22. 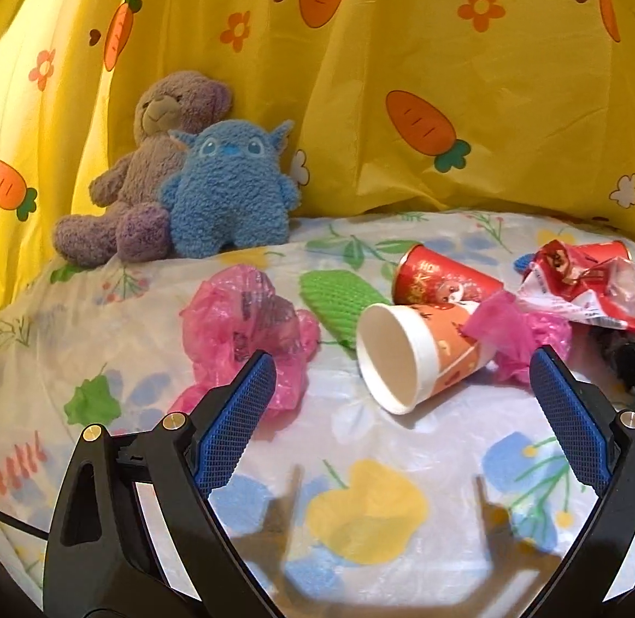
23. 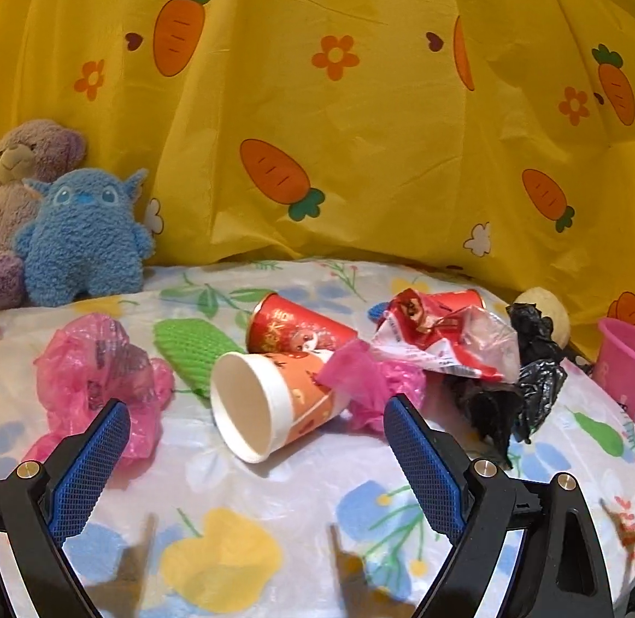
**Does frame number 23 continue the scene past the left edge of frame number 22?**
no

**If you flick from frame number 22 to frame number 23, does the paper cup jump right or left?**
left

